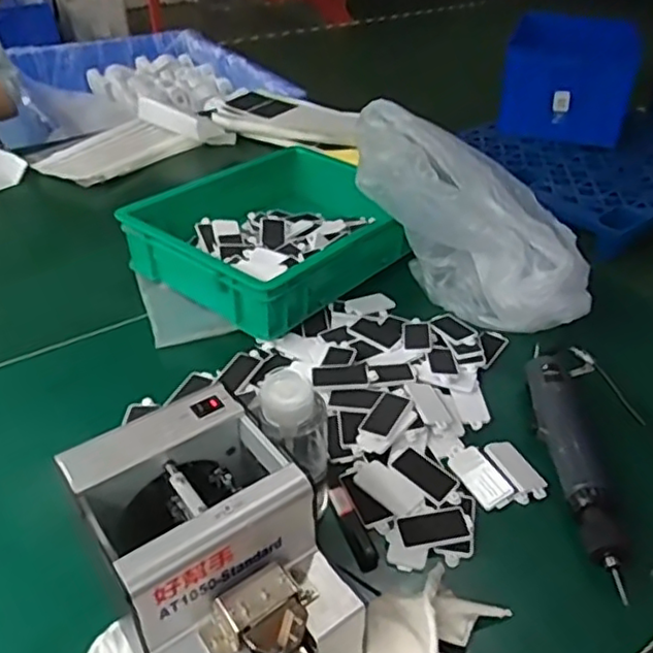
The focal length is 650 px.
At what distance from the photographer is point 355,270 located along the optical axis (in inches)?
32.56

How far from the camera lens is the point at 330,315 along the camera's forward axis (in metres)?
0.781

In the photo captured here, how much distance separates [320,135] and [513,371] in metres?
0.642

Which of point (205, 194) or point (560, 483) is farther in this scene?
point (205, 194)

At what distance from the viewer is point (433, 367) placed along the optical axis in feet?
2.300

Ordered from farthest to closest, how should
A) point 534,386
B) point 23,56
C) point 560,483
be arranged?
point 23,56 > point 534,386 > point 560,483

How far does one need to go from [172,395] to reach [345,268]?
262 millimetres

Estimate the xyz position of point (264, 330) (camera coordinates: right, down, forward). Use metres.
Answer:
(-0.069, 0.004, 0.732)

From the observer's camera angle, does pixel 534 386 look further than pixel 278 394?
Yes

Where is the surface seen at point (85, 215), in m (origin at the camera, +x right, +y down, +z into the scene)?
(-0.369, -0.171, 1.017)

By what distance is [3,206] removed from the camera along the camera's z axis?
1.015 metres

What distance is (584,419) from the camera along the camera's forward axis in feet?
1.990

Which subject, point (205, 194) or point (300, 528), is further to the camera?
point (205, 194)

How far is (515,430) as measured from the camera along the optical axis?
628 mm

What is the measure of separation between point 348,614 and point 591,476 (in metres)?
0.262

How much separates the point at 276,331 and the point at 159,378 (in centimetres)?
13.7

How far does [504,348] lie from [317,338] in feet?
0.702

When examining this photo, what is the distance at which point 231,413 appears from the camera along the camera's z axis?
467 millimetres

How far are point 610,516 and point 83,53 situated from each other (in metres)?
1.692

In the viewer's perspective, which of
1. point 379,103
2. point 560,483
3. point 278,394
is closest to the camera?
point 278,394

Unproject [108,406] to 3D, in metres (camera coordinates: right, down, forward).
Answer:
(-0.218, 0.081, 0.666)

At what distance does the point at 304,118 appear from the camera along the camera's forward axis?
47.35 inches

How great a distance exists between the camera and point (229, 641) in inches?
15.61
